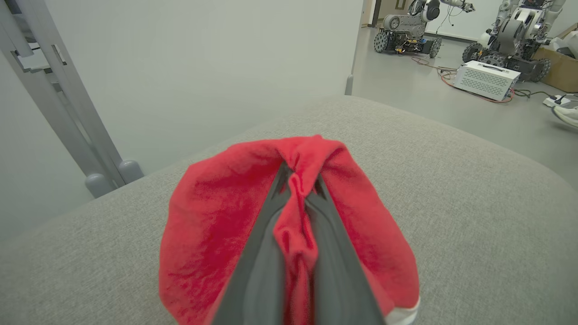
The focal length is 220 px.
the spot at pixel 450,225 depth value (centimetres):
23.7
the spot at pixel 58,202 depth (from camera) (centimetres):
44.4
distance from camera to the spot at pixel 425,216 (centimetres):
24.5
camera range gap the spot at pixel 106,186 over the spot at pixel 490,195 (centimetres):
21.6
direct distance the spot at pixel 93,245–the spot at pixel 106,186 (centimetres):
36.7
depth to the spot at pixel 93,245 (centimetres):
20.4
